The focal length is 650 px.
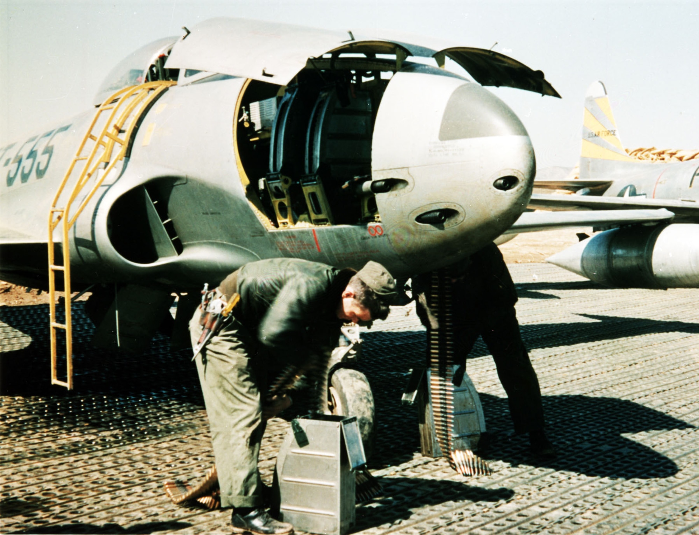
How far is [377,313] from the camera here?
11.8ft

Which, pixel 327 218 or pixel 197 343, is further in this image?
pixel 327 218

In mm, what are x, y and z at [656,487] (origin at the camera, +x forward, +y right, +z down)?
(4301, 2036, 1455)

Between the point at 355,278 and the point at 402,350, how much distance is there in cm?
527

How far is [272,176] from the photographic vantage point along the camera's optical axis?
5.17 metres

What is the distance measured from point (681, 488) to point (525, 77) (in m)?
3.33

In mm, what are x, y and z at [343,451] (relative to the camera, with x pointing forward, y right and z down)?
(3648, -32, 1034)

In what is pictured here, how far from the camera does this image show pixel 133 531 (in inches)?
141

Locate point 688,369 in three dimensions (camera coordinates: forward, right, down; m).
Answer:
(7.66, 4.00, 1.20)

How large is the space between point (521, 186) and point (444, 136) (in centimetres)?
60

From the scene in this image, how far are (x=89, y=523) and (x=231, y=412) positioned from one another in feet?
3.40

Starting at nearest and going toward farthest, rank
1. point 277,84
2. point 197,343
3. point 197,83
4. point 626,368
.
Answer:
point 197,343
point 277,84
point 197,83
point 626,368

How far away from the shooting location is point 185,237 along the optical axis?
226 inches

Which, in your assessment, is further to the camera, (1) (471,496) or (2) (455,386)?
(2) (455,386)

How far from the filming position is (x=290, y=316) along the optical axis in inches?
142

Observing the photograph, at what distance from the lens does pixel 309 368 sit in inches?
152

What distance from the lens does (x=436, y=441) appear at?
4.90m

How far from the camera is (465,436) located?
15.6 feet

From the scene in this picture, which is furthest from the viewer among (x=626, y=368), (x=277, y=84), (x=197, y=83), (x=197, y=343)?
(x=626, y=368)

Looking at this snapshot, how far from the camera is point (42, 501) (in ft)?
13.2

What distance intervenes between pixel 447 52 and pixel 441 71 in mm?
328

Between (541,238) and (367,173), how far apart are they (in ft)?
92.9

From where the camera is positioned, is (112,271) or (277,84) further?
(112,271)
